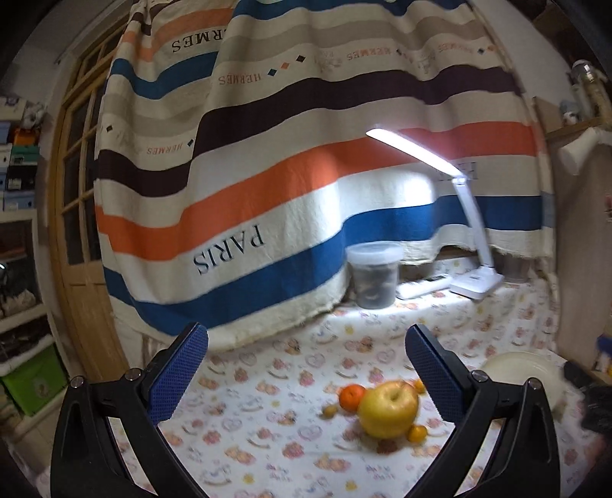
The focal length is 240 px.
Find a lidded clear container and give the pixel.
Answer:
(374, 274)

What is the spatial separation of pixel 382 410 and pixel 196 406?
1.139ft

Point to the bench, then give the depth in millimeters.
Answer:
[268, 402], 364 millimeters

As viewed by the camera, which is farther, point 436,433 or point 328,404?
point 328,404

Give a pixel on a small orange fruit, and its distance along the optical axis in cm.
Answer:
(417, 434), 22.4 cm

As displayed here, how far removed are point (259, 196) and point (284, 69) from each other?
240mm

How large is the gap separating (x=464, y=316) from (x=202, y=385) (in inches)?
21.51

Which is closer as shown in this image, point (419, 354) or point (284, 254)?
point (419, 354)

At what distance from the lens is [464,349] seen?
0.370 metres

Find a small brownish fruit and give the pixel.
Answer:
[329, 411]

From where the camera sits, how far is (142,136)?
376 millimetres

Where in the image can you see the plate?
[522, 370]

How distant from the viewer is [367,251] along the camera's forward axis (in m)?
0.378

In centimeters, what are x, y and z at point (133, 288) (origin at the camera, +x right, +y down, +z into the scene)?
(-29.9, 5.7, 32.9)

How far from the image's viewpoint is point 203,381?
1.361 feet

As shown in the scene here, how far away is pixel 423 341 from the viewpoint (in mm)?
90

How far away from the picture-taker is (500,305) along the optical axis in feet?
1.145

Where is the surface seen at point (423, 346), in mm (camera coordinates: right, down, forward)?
(52, 39, 88)

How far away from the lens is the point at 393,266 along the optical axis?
1.255 feet

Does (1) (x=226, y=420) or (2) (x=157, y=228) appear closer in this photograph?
(1) (x=226, y=420)

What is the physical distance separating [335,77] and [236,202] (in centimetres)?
30.7

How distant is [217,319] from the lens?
14.42 inches

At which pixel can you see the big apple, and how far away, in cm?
[387,408], 24.7 cm
